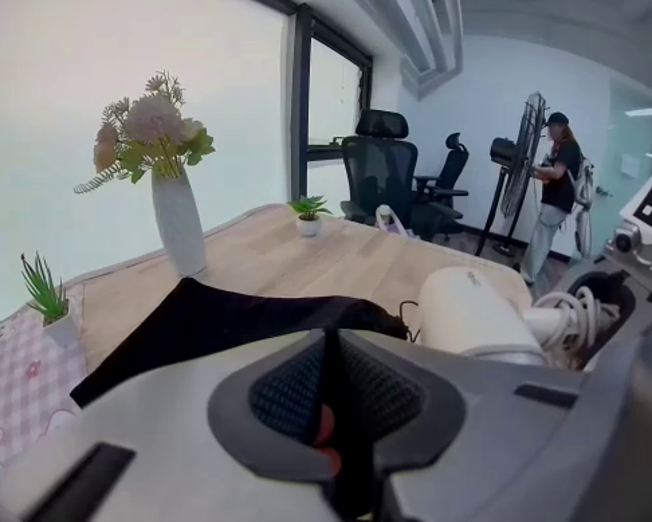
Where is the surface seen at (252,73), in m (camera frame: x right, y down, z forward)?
(-0.376, -0.914, 0.715)

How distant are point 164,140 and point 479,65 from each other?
3.15 meters

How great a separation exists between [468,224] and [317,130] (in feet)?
7.65

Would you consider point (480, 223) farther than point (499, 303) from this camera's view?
Yes

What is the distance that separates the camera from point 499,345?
0.248 feet

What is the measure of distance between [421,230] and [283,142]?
1042 mm

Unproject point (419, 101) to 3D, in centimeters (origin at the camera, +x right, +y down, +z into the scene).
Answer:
(119.6, -199.5, 193.9)

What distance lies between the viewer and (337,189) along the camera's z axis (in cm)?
164.3

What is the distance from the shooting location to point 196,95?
23.05 inches

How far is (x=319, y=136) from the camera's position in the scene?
4.111 feet

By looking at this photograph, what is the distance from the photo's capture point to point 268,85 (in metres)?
0.82

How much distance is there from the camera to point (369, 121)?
1.04 metres

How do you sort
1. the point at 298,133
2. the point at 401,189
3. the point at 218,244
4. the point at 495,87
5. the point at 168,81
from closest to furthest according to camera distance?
the point at 168,81 → the point at 218,244 → the point at 298,133 → the point at 401,189 → the point at 495,87

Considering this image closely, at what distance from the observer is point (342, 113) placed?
4.429 ft

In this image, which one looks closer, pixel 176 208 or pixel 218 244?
pixel 176 208

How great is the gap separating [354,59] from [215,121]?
1.29m

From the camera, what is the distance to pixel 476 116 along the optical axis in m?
1.69

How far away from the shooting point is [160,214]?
269 mm

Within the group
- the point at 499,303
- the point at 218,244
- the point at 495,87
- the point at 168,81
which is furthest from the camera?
the point at 495,87

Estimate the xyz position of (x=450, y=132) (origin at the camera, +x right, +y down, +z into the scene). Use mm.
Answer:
(1553, -1555, 1946)

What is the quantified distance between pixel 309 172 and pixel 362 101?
964 mm

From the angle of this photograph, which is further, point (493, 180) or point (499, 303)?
point (493, 180)

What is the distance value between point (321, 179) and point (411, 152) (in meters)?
0.67
